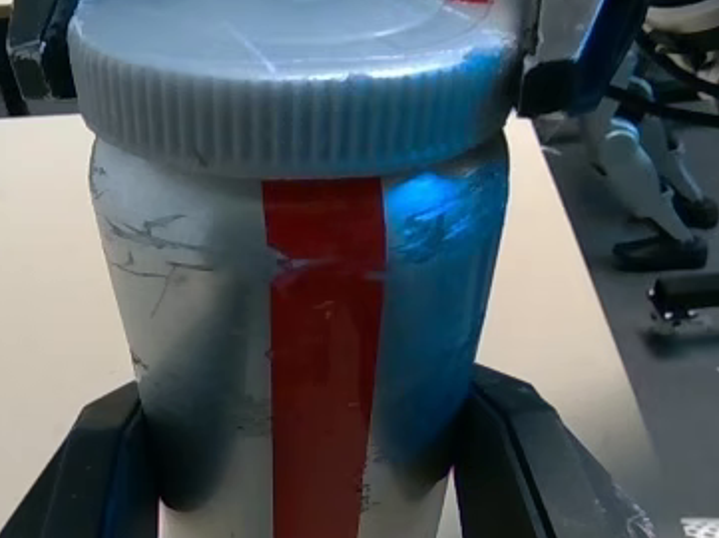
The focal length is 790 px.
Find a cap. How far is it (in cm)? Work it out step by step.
Position in the image: (277, 56)
Endpoints: (70, 55), (518, 55)
Size in pixels = 518 − 70 = 448 px
True size ≈ 4.8 cm
Depth = focal length × true size ÷ size in pixels = 790 × 4.8 ÷ 448 = 8.5 cm
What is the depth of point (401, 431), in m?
0.104
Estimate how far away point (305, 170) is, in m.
0.080
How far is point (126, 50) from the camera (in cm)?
8.2
